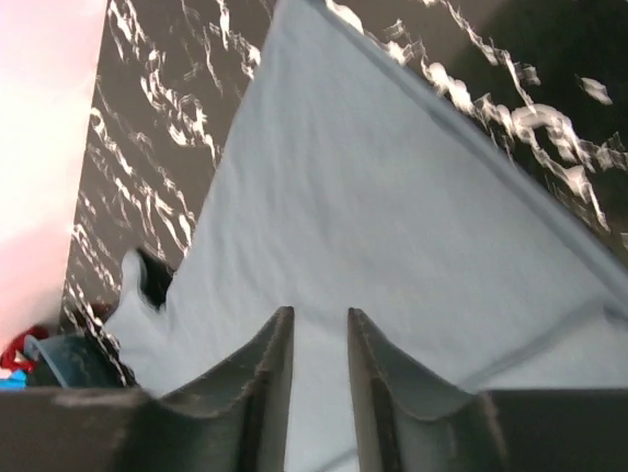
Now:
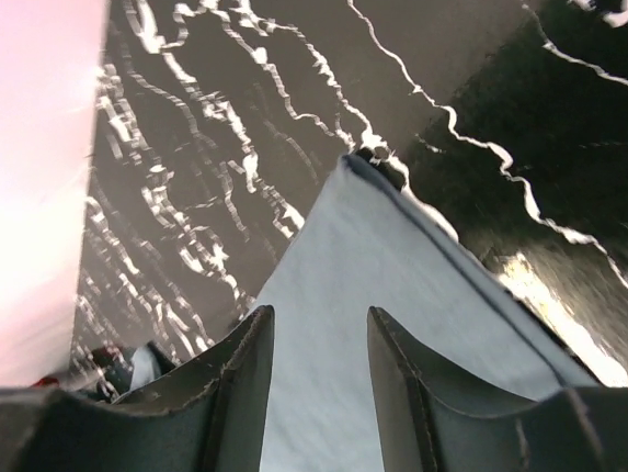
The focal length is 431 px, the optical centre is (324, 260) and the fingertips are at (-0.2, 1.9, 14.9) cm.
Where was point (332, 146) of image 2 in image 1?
out of view
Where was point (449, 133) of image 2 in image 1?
out of view
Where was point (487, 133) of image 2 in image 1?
out of view
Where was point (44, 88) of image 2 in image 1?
out of view
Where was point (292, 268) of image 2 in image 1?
[254, 101]
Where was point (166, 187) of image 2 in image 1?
[158, 70]
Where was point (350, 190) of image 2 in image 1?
[291, 10]
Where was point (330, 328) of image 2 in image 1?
[283, 145]
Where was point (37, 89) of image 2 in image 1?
out of view
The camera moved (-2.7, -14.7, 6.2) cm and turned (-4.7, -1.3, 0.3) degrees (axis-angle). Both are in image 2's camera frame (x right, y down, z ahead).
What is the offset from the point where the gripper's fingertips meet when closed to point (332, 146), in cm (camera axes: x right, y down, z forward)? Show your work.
Same point in image 1: out of view, so can't triangulate
Depth ≈ 19.2 cm
Right of the camera = (x - centre x) · depth / focal length = (332 - 324) · 19.2 / 431 = 0.4 cm
Down from the camera = (y - centre y) · depth / focal length = (146 - 260) · 19.2 / 431 = -5.1 cm
From the fingertips = (right, down, depth) - fingertips = (0.4, -5.1, 19.2) - (-0.2, 1.9, 14.9) = (0.6, -7.0, 4.3) cm
Would the fingertips close on that exact spot? no
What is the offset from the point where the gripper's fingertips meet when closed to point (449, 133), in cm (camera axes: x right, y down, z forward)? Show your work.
Same point in image 1: out of view, so can't triangulate
Depth ≈ 15.5 cm
Right of the camera = (x - centre x) · depth / focal length = (449 - 324) · 15.5 / 431 = 4.5 cm
Down from the camera = (y - centre y) · depth / focal length = (133 - 260) · 15.5 / 431 = -4.6 cm
From the fingertips = (right, down, depth) - fingertips = (4.5, -4.6, 15.5) - (-0.2, 1.9, 14.9) = (4.7, -6.5, 0.6) cm
Would the fingertips close on that exact spot? no
